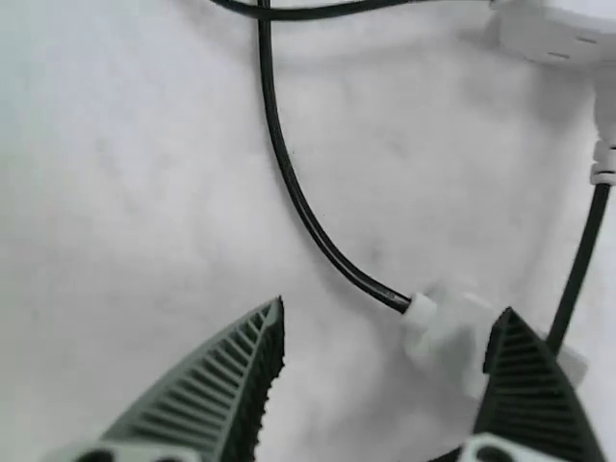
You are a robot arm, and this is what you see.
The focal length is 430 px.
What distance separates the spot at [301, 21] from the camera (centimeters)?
Around 15.2 cm.
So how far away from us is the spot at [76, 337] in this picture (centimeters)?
Around 15.4 cm.
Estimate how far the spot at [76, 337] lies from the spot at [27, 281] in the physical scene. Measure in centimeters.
Around 2.6 cm.
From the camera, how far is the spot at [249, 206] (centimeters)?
Around 15.4 cm.
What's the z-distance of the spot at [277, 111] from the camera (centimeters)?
Around 15.2 cm.
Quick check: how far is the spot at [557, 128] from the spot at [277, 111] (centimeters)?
Around 9.9 cm.
